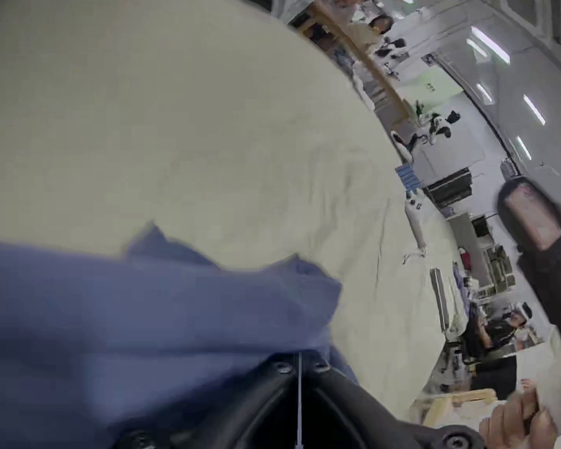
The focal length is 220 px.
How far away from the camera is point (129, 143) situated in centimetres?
11.9

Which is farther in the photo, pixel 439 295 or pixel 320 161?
pixel 439 295

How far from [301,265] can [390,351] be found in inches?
6.43

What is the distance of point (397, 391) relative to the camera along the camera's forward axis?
19.2 cm

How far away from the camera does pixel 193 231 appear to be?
0.423ft

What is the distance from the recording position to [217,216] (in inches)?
5.71

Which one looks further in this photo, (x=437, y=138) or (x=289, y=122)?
(x=437, y=138)

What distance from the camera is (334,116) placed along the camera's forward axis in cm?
41.0

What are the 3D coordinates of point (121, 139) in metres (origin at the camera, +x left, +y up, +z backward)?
(0.102, 0.057, -0.116)

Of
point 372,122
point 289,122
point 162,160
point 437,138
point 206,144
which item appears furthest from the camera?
point 437,138

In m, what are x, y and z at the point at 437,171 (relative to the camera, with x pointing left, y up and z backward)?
(-3.186, 1.206, -3.844)

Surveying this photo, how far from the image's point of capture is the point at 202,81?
7.50 inches

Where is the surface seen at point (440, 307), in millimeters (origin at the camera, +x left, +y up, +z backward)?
(-380, -188, -419)

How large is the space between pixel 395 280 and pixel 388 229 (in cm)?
9.4

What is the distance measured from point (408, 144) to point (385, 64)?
160.4 centimetres

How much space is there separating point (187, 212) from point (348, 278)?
163mm

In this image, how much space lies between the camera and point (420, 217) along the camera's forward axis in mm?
474

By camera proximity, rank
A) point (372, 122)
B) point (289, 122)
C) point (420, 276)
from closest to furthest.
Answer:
point (289, 122) < point (420, 276) < point (372, 122)

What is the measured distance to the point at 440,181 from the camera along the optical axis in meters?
4.262

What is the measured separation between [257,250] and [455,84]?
563.9cm

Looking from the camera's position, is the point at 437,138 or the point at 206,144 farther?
the point at 437,138

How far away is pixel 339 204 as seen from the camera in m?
0.261

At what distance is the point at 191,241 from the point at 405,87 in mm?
5780
